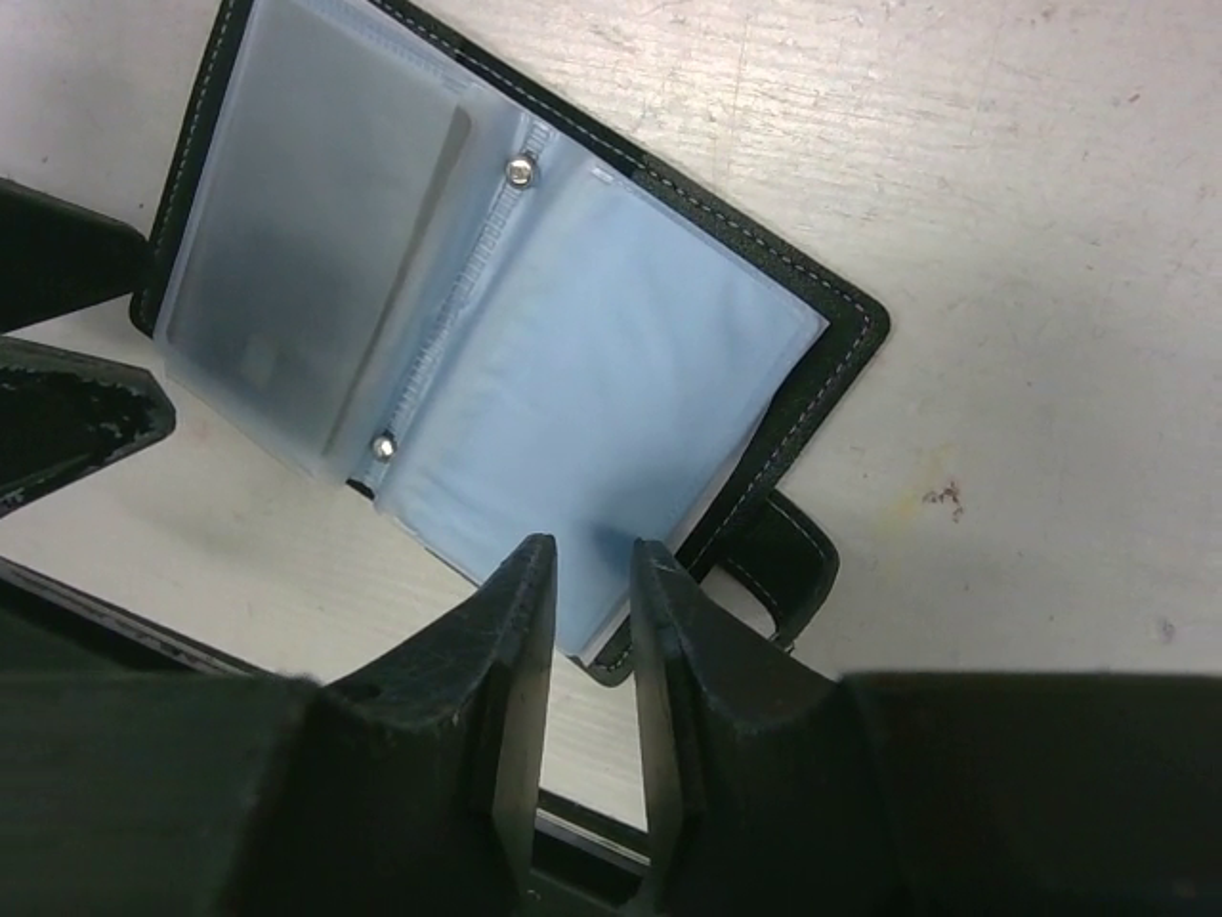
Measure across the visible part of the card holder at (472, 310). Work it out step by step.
True size: about 15.8 cm
Edges: (184, 126), (760, 505)
Size in pixels = sqrt((760 - 184)^2 + (505 - 126)^2) = 690 px
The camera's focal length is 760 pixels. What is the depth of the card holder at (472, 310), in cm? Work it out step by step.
Depth = focal length * true size / size in pixels = 760 * 15.8 / 690 = 17.4 cm
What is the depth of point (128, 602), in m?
0.23
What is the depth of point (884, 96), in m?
0.13
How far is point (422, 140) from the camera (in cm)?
15.4
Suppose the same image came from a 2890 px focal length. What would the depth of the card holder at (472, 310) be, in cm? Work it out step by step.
Depth = focal length * true size / size in pixels = 2890 * 15.8 / 690 = 66.2 cm
